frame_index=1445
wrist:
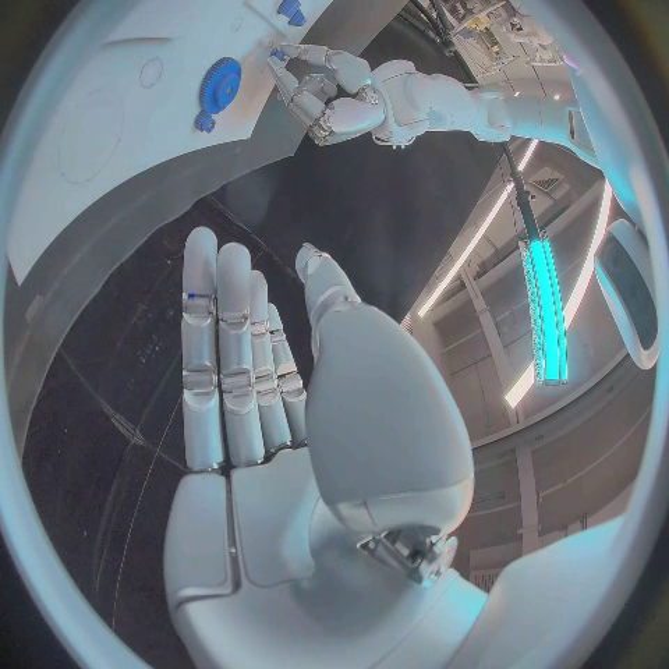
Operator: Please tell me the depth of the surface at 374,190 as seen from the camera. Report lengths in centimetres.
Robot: 76.5 cm
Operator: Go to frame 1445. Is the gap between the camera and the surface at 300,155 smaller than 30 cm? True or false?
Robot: false
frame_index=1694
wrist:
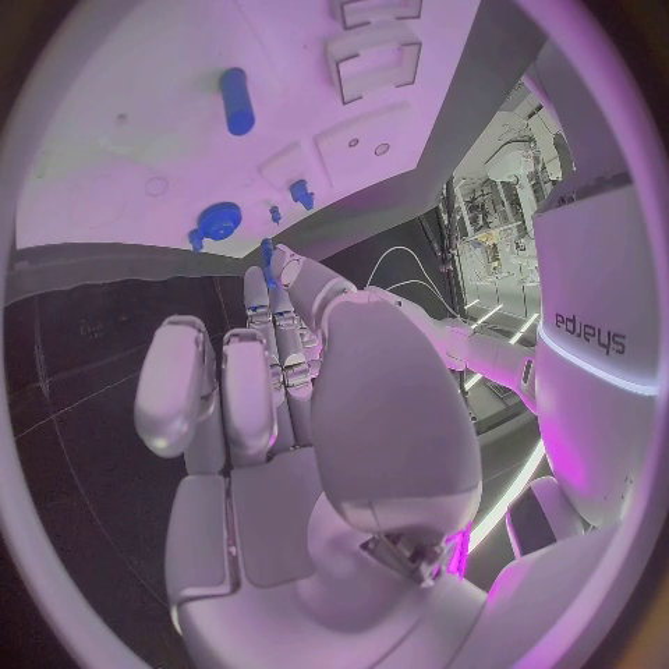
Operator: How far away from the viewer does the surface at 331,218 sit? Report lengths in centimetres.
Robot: 39.2 cm
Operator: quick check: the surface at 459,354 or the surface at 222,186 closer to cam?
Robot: the surface at 222,186
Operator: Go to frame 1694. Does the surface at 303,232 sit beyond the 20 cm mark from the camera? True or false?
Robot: true
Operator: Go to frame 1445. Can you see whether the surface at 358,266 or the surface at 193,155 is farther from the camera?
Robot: the surface at 358,266
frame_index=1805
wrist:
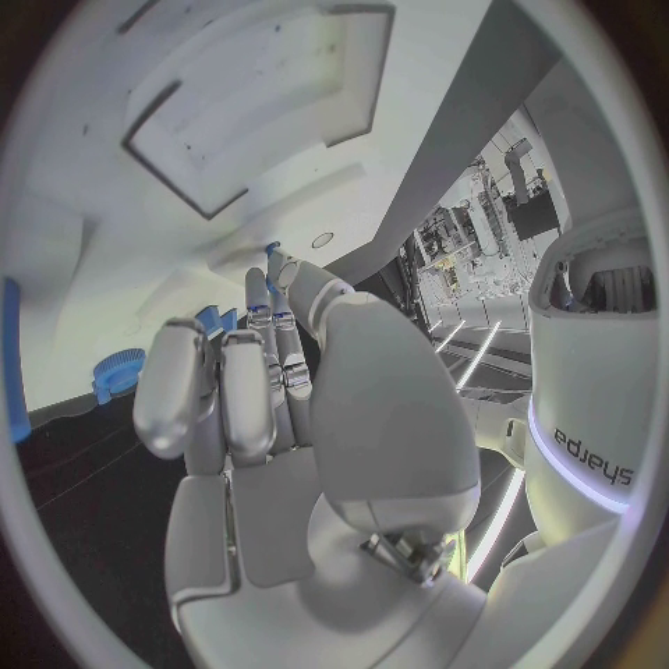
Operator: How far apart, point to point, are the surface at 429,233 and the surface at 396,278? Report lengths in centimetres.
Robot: 323.2 cm
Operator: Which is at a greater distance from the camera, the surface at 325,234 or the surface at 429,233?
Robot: the surface at 429,233
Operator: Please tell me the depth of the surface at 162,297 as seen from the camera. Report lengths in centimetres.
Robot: 9.7 cm
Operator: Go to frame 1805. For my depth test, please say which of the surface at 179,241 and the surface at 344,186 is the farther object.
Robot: the surface at 344,186
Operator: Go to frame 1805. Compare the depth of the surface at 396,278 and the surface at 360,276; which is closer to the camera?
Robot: the surface at 360,276
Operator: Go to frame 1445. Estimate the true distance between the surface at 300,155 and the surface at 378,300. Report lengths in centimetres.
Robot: 77.7 cm
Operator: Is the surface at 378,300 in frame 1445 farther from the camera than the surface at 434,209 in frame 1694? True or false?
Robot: true
